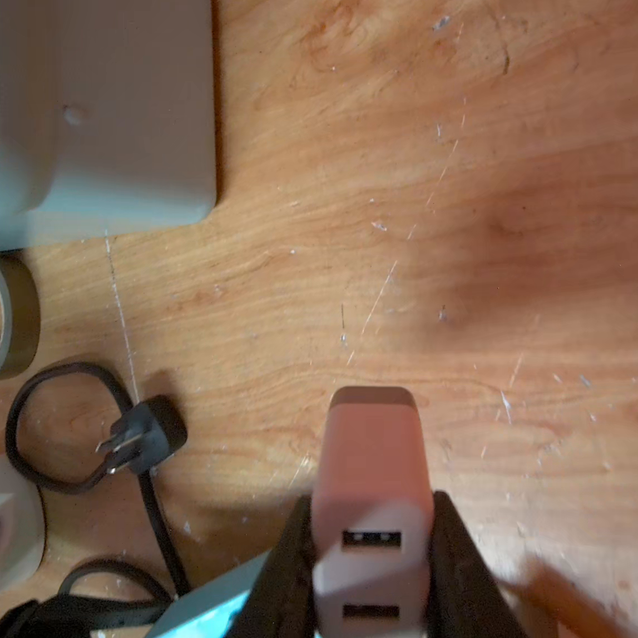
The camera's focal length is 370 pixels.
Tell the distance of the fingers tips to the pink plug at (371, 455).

That's about 25 mm.

